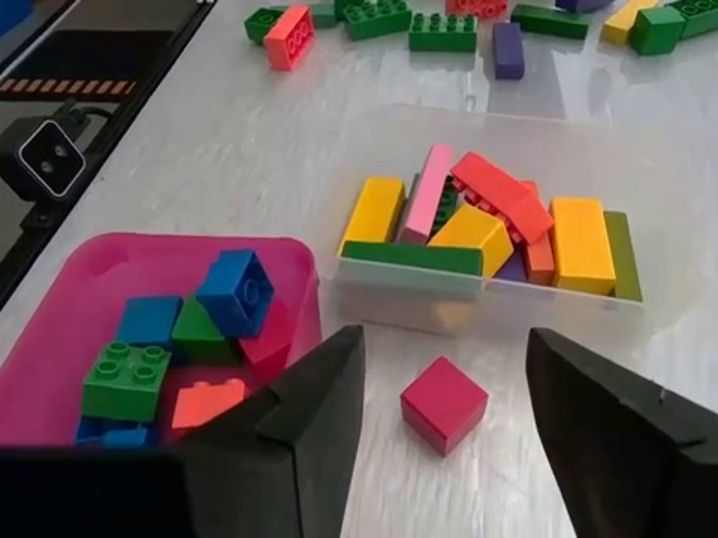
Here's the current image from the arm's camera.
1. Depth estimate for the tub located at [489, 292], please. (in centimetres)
The camera is 23 centimetres from the tub located at [489, 292].
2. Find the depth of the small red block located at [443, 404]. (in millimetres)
Around 226 millimetres.
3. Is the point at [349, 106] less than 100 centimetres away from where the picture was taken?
Yes.
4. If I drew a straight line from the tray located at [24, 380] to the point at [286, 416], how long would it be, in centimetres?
Straight line: 21 centimetres.
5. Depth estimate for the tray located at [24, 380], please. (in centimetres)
23 centimetres.
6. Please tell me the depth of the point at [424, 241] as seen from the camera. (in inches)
Depth: 11 inches.
